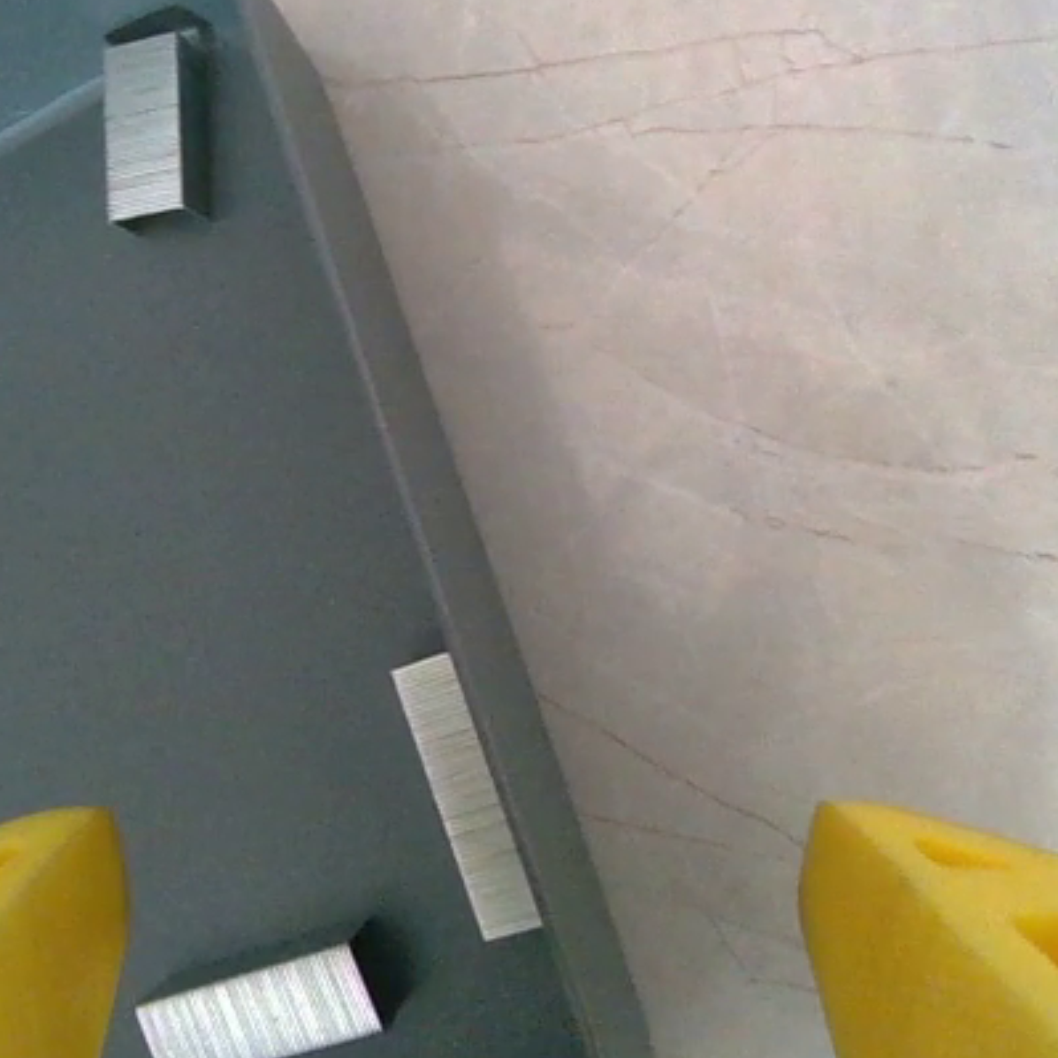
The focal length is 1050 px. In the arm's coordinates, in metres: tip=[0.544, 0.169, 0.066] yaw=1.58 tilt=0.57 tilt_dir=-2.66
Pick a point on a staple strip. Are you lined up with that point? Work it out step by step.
Staple strip: pixel (468, 794)
Where the gripper would land: (510, 802)
Gap right in the picture ≈ -0.011 m
Gap up in the picture ≈ -0.006 m
Picture right, in the arm's axes = (cos(yaw), sin(yaw)) = (cos(1.58), sin(1.58)) = (-0.009, 1.000)
Picture up, in the arm's axes = (-sin(yaw), cos(yaw)) = (-1.000, -0.009)
Move = gap right · picture right + gap up · picture up = -0.011 · (-0.009, 1.000) + (-0.006) · (-1.000, -0.009) = (0.006, -0.011) m
Goal = tip + move = (0.544, 0.169) + (0.006, -0.011) = (0.550, 0.158) m
Distance to move = √(0.006² + (-0.011)²) = 0.013 m
Lined up (within 0.02 m)? 0.013 < 0.02, so yes
